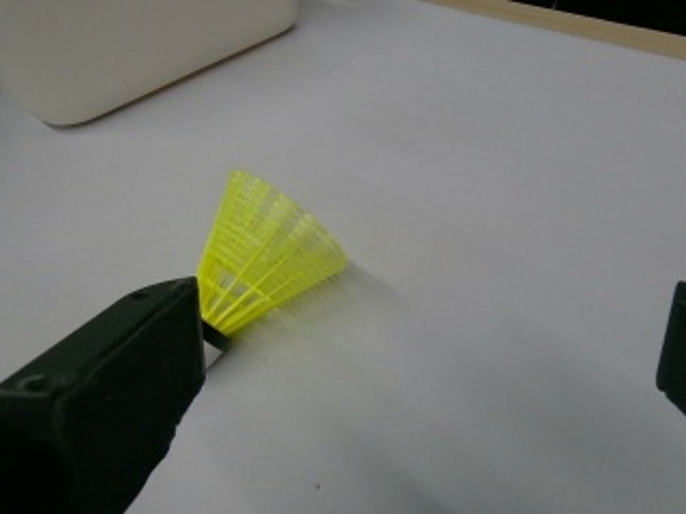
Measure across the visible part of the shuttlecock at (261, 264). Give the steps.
Real size ~ 5.1 cm
Endpoints: (222, 197), (284, 303)
Size in the image = sqrt((284 - 222)**2 + (303 - 197)**2) = 123 px
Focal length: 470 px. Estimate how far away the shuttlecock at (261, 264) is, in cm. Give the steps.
Distance = focal length * real size / size in the image = 470 * 5.1 / 123 = 19.5 cm
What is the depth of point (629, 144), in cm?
26.9
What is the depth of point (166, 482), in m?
0.17
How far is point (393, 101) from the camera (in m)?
0.33
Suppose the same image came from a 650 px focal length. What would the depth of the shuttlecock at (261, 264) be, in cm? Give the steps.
Distance = focal length * real size / size in the image = 650 * 5.1 / 123 = 27.0 cm
